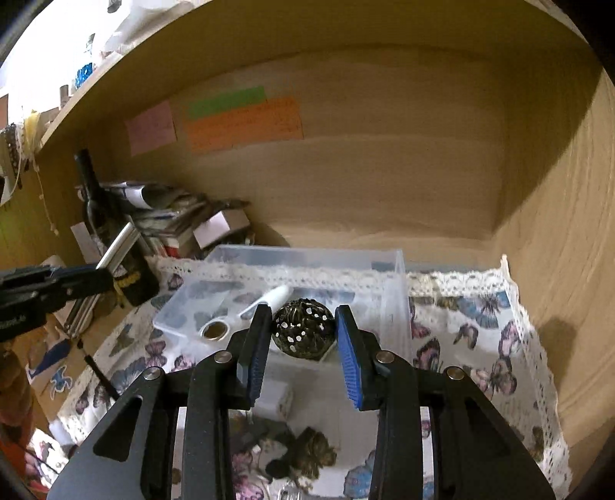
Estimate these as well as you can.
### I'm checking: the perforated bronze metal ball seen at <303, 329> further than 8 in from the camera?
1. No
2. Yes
1.

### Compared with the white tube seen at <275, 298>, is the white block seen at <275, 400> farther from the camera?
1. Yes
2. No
2.

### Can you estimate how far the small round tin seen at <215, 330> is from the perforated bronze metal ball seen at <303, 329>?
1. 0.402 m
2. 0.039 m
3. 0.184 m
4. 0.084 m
3.

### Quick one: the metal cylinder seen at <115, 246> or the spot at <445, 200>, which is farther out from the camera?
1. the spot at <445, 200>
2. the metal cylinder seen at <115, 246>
1.

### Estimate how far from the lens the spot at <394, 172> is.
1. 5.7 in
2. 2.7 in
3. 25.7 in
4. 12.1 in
4.

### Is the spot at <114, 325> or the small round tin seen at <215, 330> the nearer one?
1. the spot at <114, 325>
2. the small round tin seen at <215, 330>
2.

